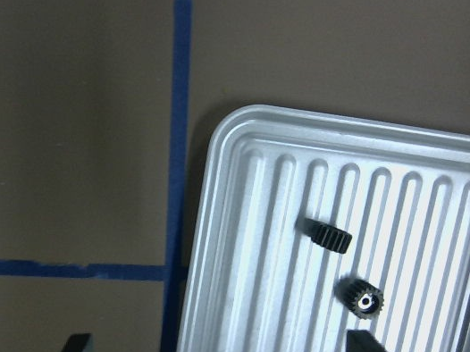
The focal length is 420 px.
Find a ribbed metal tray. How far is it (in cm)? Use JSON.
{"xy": [264, 326], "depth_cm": 24.7}
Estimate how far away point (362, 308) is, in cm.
24.7
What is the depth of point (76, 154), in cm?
22.8
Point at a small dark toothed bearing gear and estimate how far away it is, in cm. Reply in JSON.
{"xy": [357, 295], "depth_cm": 24.3}
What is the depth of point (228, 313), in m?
0.24
